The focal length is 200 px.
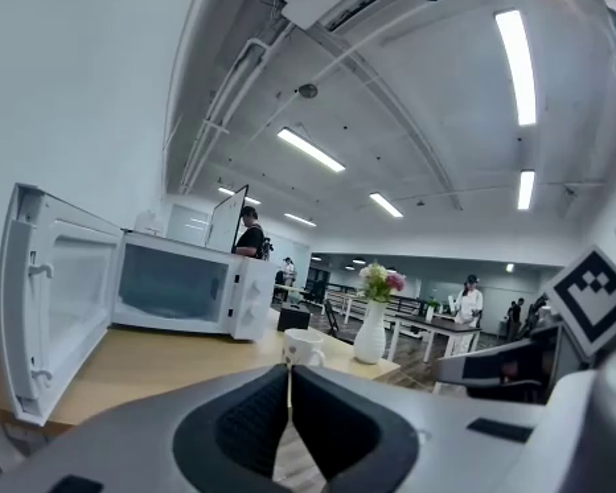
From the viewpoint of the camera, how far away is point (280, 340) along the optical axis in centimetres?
65.2

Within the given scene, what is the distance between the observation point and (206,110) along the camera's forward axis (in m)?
2.661

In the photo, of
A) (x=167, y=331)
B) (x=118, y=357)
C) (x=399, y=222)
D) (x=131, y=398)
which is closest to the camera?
(x=131, y=398)

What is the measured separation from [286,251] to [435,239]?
4.177 metres

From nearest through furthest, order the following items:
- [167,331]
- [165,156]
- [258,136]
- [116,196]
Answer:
[167,331], [116,196], [165,156], [258,136]

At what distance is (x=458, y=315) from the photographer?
3.126 m

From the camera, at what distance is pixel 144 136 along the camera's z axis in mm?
1106

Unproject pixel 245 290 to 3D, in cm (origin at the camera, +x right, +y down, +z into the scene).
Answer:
(-17.8, 12.3, 54.1)

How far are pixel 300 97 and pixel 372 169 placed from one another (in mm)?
2299

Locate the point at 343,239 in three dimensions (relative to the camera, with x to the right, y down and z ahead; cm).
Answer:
(106.3, -20.7, 607.8)

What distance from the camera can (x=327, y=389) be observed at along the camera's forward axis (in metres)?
0.073

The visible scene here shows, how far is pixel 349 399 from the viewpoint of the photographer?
2.52 inches

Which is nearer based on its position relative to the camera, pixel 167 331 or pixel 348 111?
pixel 167 331

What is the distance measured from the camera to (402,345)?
3.769 meters

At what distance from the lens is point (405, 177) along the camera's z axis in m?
4.419

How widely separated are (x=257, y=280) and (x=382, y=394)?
52.2cm

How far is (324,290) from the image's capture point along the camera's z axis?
5.369 meters

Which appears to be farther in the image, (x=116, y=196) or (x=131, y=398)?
(x=116, y=196)

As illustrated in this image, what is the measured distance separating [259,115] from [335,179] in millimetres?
2462

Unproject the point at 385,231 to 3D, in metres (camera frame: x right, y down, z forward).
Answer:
(2.308, -0.454, 5.868)

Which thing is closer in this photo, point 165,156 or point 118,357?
point 118,357

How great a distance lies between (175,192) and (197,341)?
5.488 m

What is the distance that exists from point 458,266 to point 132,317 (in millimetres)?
6514
